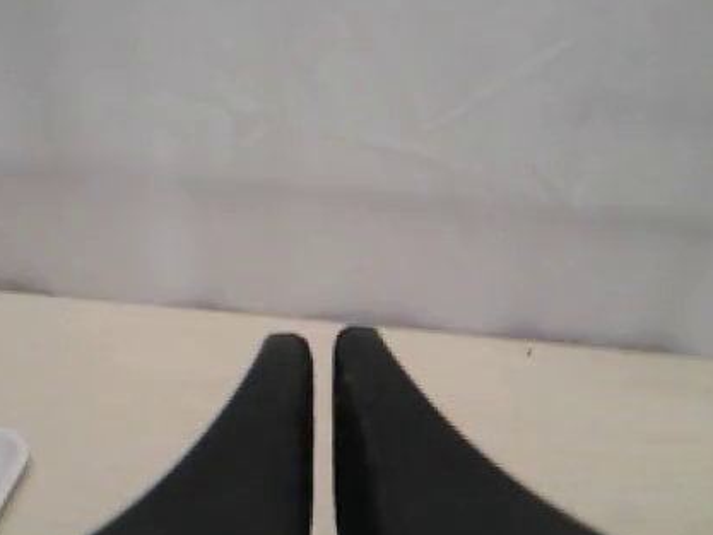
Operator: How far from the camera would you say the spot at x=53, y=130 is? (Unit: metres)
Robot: about 0.676 m
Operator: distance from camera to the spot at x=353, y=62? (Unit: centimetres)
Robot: about 65.6 cm
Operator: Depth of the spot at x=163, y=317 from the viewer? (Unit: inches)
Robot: about 27.8 in
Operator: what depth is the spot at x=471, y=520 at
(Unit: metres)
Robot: about 0.071 m
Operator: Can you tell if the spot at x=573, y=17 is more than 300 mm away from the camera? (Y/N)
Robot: Y
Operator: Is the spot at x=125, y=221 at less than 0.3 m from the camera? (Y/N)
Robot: N
